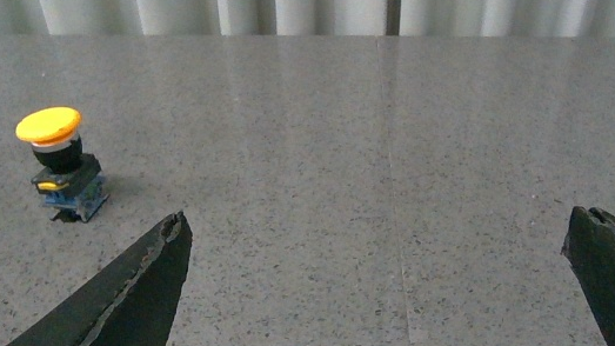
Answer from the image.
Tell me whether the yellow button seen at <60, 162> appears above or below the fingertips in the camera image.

Above

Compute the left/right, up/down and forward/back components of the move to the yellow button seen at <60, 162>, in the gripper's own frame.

Left 18.9 centimetres, then down 11.3 centimetres, then forward 18.0 centimetres

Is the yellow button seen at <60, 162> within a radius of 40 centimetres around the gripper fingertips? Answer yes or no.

Yes

